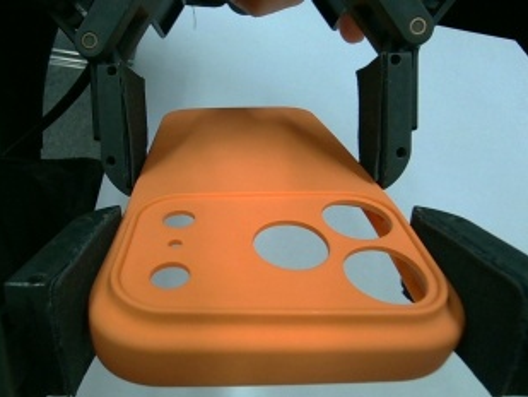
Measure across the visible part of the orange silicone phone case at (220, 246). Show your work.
True span ≈ 6.5 cm
Edges: (112, 249), (419, 242)
Span in pixels = √((419 - 112)² + (249 - 242)²) = 307 px
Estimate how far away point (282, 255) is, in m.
0.242
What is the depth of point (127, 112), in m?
0.117
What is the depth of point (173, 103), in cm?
30.7
